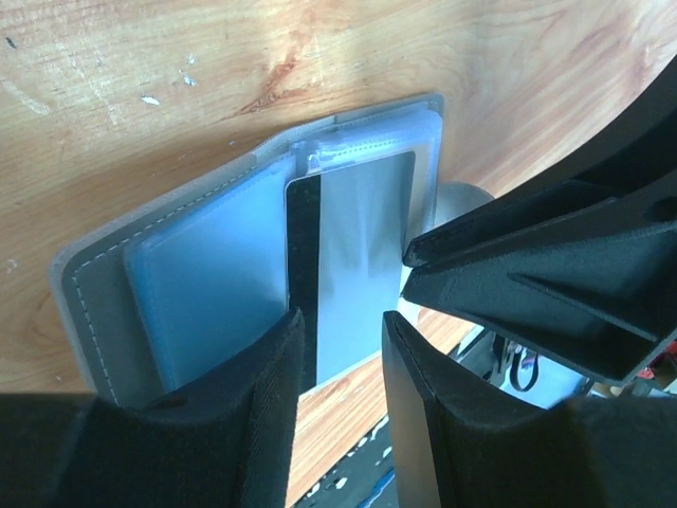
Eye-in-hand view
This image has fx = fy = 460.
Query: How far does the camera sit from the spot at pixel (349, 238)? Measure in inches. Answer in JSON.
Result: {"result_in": 6.1}
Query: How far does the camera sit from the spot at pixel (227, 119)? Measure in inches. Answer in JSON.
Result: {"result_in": 5.0}
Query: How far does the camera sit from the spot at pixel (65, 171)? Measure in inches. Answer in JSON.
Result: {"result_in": 4.1}
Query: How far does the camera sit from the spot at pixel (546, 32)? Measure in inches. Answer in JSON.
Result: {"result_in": 9.1}
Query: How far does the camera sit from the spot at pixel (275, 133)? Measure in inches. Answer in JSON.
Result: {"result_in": 5.4}
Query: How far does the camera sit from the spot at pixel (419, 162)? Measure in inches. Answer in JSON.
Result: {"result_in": 6.5}
